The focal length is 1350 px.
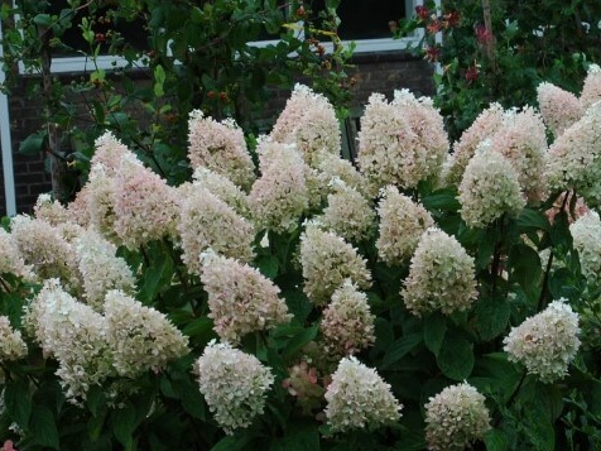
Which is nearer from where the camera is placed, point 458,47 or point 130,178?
point 130,178

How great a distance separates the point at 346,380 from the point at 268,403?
20cm

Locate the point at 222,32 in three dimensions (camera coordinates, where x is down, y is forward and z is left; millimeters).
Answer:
(-730, 5130, 293)

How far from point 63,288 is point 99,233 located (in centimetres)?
18

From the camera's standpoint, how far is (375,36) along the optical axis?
39.5 ft

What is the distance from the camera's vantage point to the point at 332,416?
8.47 ft

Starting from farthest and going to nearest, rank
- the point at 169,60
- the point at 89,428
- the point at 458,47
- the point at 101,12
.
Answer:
the point at 101,12 > the point at 458,47 > the point at 169,60 > the point at 89,428

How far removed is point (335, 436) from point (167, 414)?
1.17 ft

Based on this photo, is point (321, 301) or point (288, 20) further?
point (288, 20)

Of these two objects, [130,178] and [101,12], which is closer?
[130,178]

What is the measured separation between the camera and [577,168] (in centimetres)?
286

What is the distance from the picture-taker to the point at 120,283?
2873mm

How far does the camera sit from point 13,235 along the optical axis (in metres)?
3.24

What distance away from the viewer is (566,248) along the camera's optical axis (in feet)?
9.35

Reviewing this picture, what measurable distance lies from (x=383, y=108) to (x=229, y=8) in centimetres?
207

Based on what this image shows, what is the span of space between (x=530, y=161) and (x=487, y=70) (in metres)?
3.25

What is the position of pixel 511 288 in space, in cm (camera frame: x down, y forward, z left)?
(14, 302, -48)

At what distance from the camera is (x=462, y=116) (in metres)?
6.12

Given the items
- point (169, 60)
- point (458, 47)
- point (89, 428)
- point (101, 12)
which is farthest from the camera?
point (101, 12)

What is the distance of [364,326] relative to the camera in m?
2.71

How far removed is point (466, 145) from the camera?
326 centimetres

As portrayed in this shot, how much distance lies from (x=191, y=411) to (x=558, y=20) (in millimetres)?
4253

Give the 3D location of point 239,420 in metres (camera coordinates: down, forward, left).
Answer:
(0.37, 2.56, 0.12)
